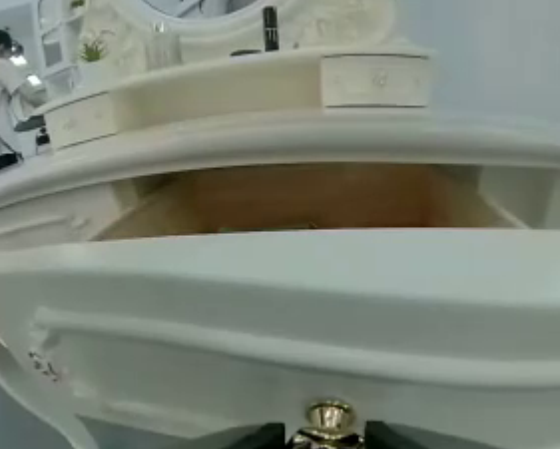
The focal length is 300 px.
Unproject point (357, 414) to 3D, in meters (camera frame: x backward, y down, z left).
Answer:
(-0.094, 0.068, -0.027)

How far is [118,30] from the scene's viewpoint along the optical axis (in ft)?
1.866

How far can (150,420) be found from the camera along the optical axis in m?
0.121

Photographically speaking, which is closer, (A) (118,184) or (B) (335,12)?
(A) (118,184)

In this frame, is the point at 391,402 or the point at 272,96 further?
the point at 272,96

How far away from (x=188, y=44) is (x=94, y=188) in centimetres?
42.3

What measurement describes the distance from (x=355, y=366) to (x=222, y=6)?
678mm

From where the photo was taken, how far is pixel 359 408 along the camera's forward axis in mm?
93

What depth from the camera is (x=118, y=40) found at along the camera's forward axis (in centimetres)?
57.6

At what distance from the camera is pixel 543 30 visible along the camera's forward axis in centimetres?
43.0

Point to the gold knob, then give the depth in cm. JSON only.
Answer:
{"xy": [327, 442], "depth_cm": 8.5}

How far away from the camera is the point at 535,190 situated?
0.211m

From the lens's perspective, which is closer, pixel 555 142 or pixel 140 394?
pixel 140 394

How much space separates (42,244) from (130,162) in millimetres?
177

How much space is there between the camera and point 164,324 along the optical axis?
0.366ft

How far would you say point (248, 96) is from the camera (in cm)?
54.0

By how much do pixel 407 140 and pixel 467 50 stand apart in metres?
0.536

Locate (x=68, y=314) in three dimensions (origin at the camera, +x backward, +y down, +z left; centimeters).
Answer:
(-12.7, 3.8, 10.1)
